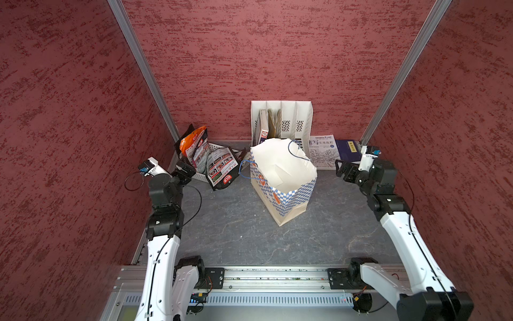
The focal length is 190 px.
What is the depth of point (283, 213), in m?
0.79
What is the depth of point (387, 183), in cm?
55.8
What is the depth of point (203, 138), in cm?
96.7
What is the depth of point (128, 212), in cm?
81.4
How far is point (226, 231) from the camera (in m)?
0.87
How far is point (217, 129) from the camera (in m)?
1.21
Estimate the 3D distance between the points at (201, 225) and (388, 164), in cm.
79.1
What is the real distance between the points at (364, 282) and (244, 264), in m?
0.43
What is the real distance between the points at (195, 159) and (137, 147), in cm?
24.9
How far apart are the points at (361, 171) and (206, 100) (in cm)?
83.7
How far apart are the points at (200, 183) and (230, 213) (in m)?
0.24
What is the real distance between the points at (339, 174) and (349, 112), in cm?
55.4
